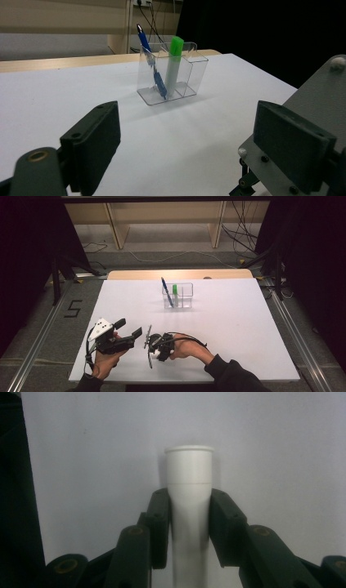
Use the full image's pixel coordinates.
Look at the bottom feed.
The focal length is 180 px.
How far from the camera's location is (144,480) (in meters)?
0.113

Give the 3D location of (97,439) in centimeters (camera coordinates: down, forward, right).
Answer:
(-3.1, 11.1, -4.7)

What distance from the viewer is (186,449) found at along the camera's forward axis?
0.243 ft

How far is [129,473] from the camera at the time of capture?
0.368ft

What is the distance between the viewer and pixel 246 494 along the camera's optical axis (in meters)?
0.115

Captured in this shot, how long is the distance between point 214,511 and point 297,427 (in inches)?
3.41

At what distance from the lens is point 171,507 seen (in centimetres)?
8.2

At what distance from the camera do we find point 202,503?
0.078m

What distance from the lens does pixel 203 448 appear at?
0.246 feet

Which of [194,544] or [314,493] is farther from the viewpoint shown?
[314,493]

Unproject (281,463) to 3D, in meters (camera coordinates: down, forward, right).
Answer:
(-0.017, 0.115, 0.071)

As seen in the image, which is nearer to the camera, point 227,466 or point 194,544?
point 194,544

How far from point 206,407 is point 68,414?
0.087 meters

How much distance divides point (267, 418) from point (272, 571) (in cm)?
10.1

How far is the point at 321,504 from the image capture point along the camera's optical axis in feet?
0.382

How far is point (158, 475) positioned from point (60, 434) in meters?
0.066

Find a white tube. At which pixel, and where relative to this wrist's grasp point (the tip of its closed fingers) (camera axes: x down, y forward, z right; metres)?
(189, 510), offset (0.003, -0.035, -0.001)

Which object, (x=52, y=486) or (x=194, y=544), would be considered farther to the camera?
(x=52, y=486)
